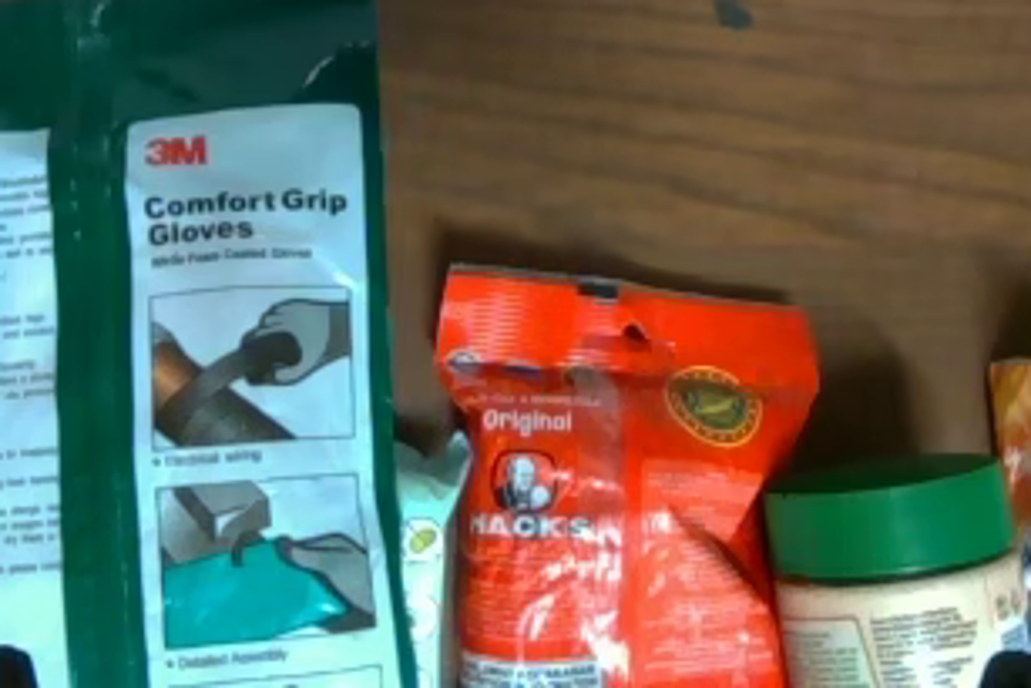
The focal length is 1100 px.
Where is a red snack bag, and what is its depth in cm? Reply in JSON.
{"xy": [633, 390], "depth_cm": 30.2}
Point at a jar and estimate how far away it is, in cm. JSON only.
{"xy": [894, 538], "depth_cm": 28.0}
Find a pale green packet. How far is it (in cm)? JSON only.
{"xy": [431, 478], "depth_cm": 29.1}
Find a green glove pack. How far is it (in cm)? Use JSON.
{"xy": [125, 119], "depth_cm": 28.0}
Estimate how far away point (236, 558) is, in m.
0.26
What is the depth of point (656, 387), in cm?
30.4
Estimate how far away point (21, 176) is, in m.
0.28
